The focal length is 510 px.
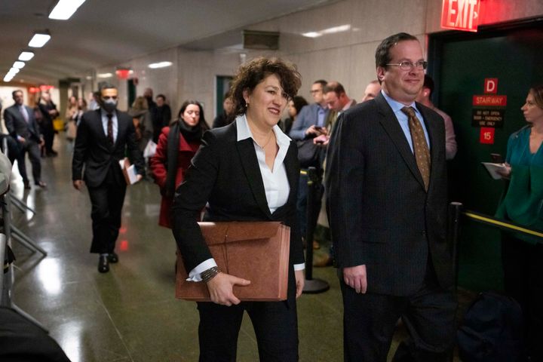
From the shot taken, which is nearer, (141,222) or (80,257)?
(80,257)

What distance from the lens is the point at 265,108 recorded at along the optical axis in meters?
2.13

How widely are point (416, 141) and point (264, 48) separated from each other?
5423mm

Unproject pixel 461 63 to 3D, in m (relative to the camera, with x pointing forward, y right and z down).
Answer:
(4.78, 1.77, -1.09)

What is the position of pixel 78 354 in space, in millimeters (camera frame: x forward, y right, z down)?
(3348, -1258, 1135)

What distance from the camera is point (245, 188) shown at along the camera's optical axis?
2.06m

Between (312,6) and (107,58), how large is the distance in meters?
11.5

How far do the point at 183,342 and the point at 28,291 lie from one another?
5.83 feet

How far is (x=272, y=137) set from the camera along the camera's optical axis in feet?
7.40

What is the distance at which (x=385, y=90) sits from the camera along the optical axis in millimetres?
2459

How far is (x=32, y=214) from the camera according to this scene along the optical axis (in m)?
7.48

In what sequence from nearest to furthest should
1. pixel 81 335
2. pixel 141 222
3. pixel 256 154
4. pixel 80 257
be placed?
1. pixel 256 154
2. pixel 81 335
3. pixel 80 257
4. pixel 141 222

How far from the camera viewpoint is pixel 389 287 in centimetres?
233

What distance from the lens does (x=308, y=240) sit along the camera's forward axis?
182 inches

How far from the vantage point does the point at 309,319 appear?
3945 millimetres

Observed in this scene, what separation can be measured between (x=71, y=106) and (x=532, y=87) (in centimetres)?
1892

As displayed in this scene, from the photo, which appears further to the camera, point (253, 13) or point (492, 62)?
point (253, 13)

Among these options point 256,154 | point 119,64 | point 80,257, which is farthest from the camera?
point 119,64

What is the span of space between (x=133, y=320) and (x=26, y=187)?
6.85 m

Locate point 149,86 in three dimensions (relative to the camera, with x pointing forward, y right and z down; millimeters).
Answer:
(14086, -3345, -2600)

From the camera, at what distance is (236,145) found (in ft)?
6.79

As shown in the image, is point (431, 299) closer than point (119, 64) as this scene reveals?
Yes

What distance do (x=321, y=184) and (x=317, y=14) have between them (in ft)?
9.03
